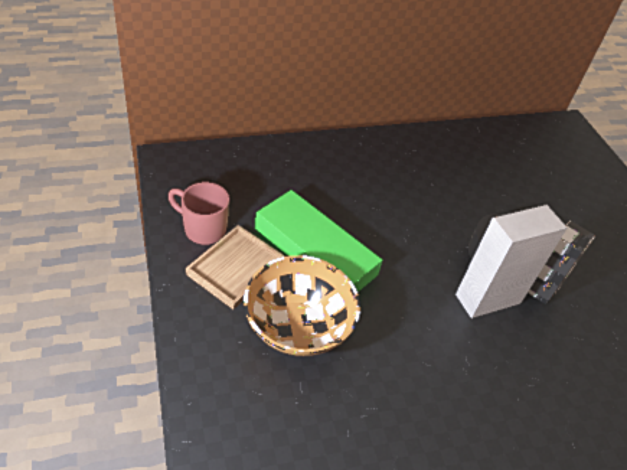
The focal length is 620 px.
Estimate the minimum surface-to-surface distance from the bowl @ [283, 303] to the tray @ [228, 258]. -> Around 33 mm.
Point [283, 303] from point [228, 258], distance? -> Around 130 mm.
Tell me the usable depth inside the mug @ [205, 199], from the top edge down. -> Around 73 mm.
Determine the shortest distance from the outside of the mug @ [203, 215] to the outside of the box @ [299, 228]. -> Around 49 mm.
